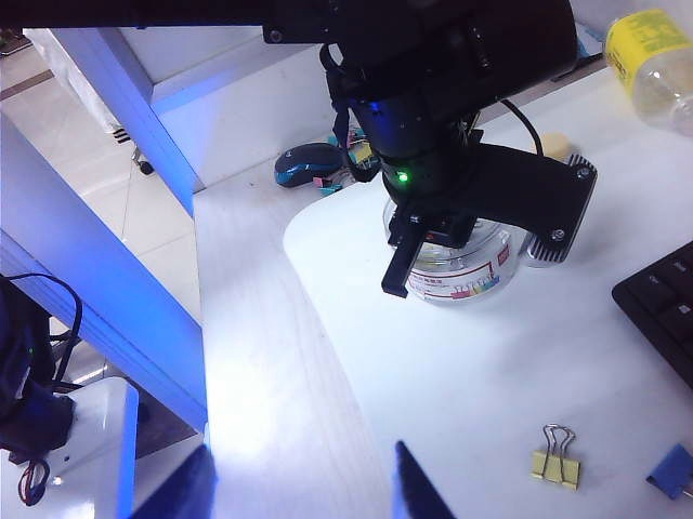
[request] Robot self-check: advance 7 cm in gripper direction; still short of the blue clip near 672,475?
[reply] Yep.
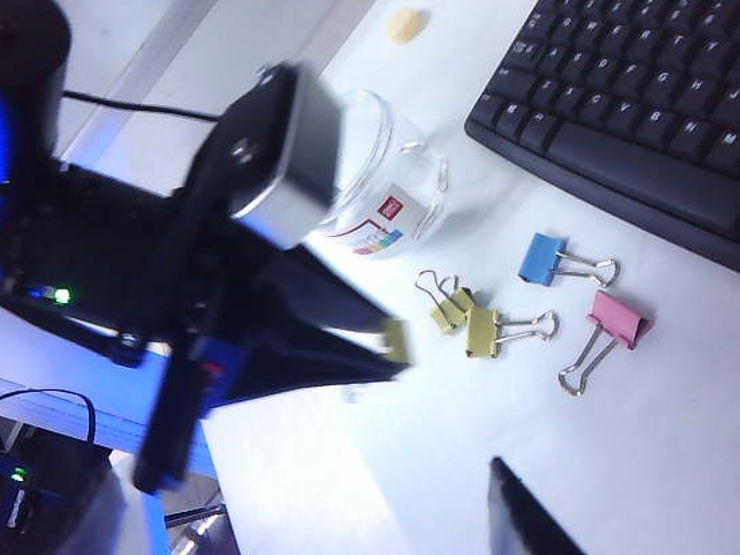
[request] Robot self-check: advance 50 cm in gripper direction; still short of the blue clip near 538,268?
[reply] Nope.
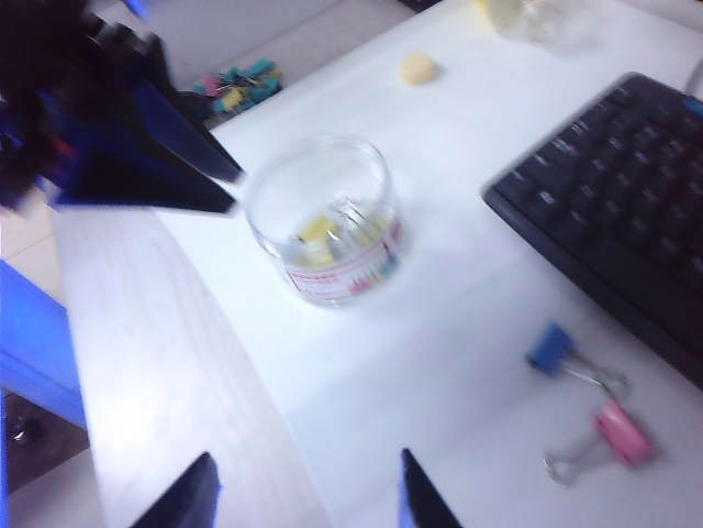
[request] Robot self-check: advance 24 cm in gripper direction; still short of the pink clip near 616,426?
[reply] Nope.
